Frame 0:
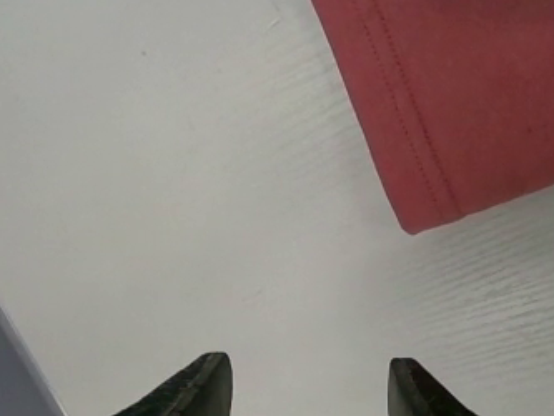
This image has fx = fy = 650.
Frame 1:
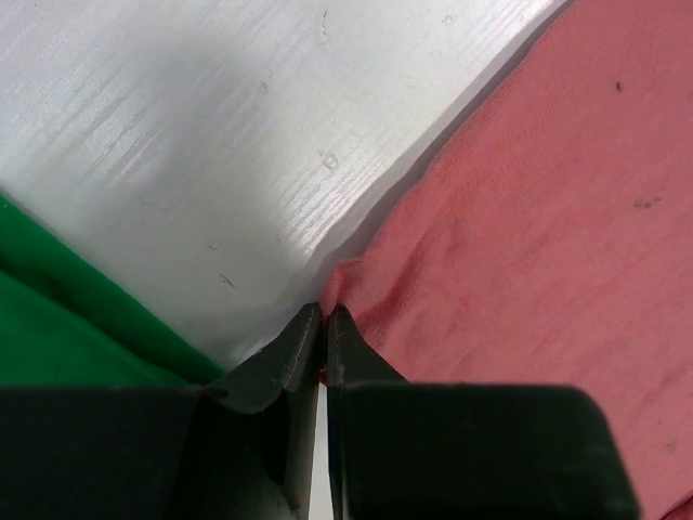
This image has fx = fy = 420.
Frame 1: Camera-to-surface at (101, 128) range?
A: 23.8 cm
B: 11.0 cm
B

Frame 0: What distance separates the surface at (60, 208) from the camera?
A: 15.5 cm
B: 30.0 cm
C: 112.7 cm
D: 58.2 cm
B

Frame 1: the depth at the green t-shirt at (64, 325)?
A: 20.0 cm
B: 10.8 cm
B

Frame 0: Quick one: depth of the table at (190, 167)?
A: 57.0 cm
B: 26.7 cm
B

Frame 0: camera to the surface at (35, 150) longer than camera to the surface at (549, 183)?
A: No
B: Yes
B

